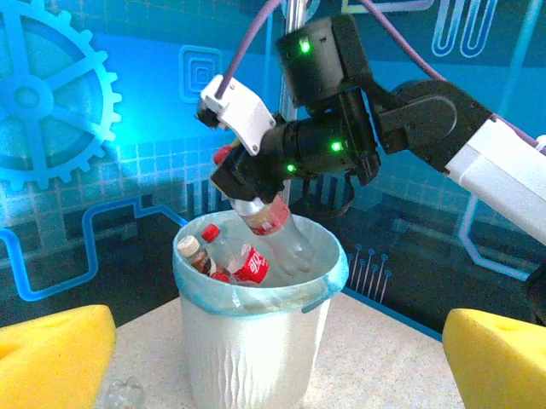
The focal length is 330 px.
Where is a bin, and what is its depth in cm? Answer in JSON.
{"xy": [252, 338], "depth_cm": 43.5}
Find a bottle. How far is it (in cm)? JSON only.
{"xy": [247, 266], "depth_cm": 49.3}
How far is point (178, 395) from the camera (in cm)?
58.9
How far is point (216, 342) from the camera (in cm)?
45.1
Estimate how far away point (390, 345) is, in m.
0.742
